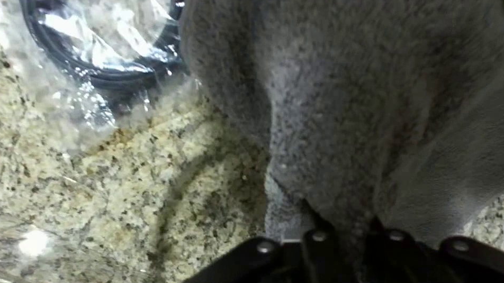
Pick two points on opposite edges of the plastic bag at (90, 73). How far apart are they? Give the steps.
Actual span ≈ 13.5 cm
Endpoints: (17, 73), (184, 73)
Apparent span = 184 - 17 = 167 px
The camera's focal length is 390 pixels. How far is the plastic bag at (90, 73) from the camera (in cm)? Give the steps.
Depth = focal length · actual span / apparent span = 390 · 13.5 / 167 = 31.5 cm
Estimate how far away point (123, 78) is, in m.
0.312
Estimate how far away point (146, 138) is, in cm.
33.1
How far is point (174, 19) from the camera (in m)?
0.296
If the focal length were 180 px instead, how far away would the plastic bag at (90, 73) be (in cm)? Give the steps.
Depth = focal length · actual span / apparent span = 180 · 13.5 / 167 = 14.6 cm
